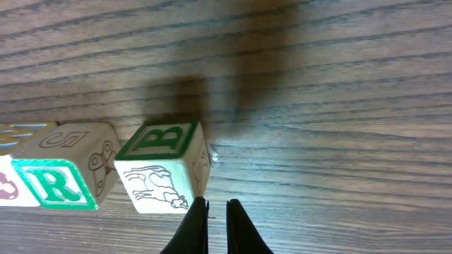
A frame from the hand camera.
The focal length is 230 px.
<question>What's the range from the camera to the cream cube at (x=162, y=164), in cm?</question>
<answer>Roughly 8.9 cm from the viewpoint.</answer>
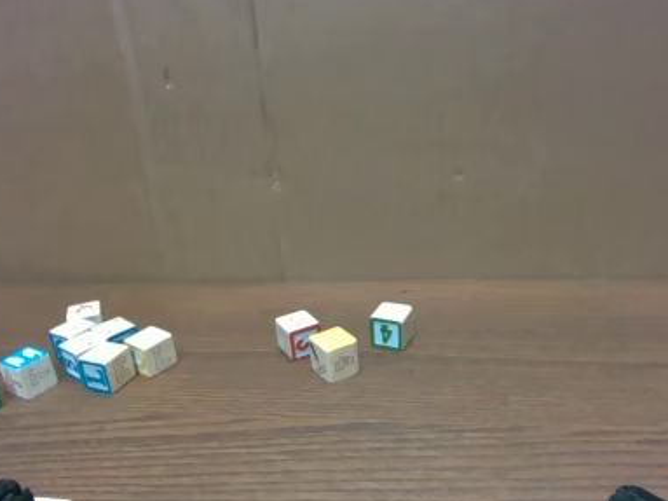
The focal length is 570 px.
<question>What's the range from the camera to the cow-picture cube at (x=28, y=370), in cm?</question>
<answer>Roughly 46.4 cm from the viewpoint.</answer>
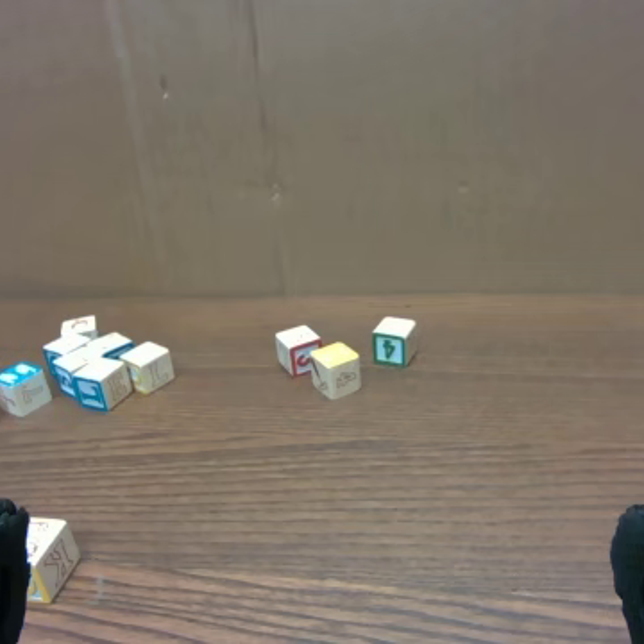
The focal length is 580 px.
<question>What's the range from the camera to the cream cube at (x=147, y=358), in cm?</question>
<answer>Roughly 48.2 cm from the viewpoint.</answer>
